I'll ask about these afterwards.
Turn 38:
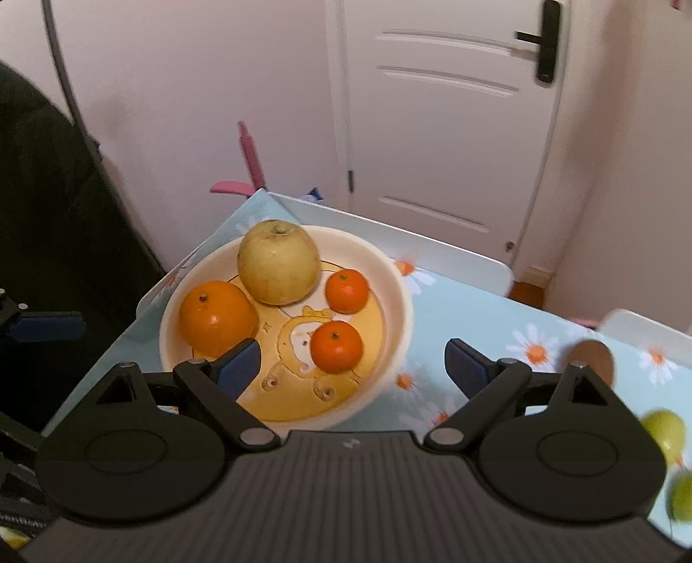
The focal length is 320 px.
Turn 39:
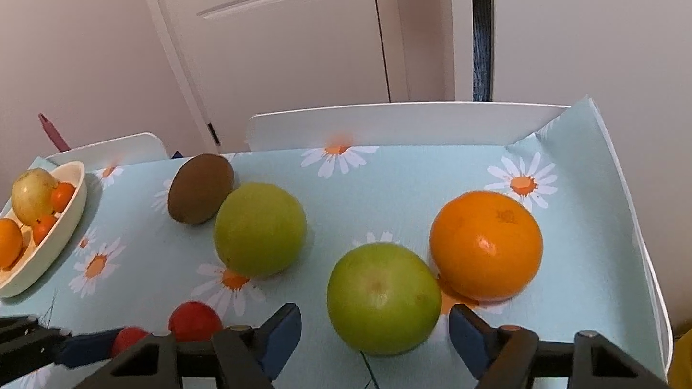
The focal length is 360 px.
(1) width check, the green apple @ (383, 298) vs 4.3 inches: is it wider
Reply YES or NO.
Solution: NO
